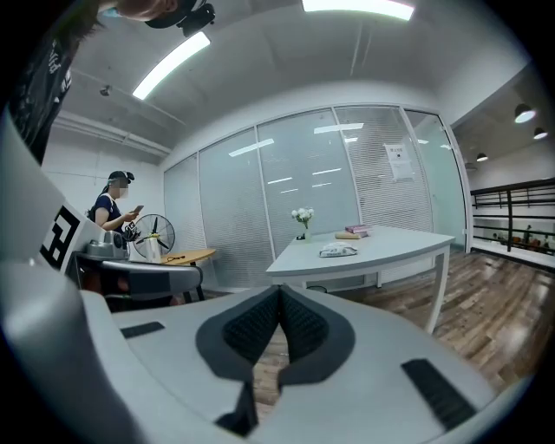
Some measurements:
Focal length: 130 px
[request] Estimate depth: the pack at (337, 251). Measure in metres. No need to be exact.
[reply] 0.6 m
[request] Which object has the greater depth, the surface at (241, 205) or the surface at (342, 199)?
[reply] the surface at (241, 205)
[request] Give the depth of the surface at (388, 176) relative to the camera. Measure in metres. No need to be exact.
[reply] 1.3 m
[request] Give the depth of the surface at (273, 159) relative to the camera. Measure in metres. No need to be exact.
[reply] 1.6 m
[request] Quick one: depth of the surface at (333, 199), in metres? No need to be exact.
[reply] 1.5 m
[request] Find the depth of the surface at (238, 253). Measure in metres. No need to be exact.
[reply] 1.8 m
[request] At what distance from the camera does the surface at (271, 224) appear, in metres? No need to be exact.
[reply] 1.7 m
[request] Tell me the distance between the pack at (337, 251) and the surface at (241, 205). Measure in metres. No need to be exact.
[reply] 1.5 m
